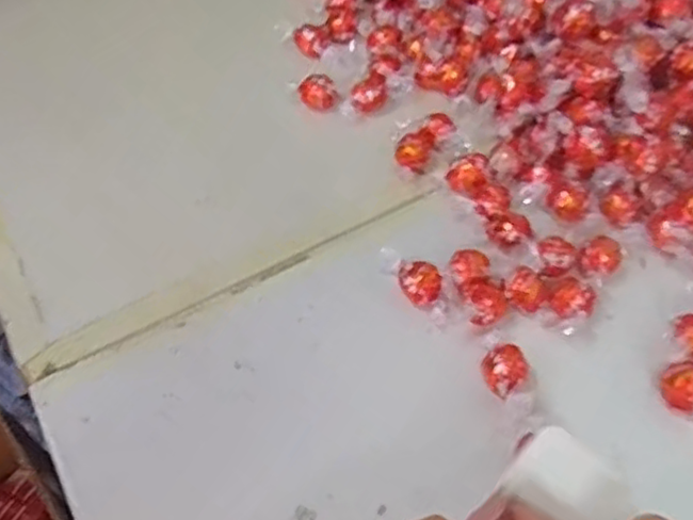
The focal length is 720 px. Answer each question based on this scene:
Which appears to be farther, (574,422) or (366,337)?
(366,337)

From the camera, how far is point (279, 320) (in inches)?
19.44

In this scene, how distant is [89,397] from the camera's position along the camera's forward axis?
0.463 meters

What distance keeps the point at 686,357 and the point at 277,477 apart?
0.261 meters

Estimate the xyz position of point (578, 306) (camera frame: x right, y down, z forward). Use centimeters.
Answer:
(15.0, 3.0, 46.4)

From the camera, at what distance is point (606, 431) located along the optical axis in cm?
43.0

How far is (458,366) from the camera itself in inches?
18.31

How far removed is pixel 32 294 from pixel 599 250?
39.6 centimetres

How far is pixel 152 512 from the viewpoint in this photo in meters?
0.418

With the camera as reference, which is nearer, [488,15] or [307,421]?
[307,421]

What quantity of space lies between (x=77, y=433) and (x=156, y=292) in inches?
4.37

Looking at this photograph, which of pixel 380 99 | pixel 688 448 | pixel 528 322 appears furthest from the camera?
pixel 380 99

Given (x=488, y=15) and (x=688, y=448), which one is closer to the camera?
(x=688, y=448)

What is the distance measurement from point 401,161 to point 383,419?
8.19 inches

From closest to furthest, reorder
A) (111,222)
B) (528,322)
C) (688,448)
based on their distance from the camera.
1. (688,448)
2. (528,322)
3. (111,222)

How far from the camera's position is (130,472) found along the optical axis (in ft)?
1.421

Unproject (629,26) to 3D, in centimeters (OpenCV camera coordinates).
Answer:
(21.5, -17.8, 54.6)

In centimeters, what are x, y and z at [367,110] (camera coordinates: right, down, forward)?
(1.7, -12.6, 60.3)

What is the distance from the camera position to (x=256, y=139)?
60.0cm

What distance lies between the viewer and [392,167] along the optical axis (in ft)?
1.859

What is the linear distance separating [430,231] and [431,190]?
0.133ft

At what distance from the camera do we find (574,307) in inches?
18.24

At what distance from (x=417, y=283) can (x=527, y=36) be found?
244 millimetres
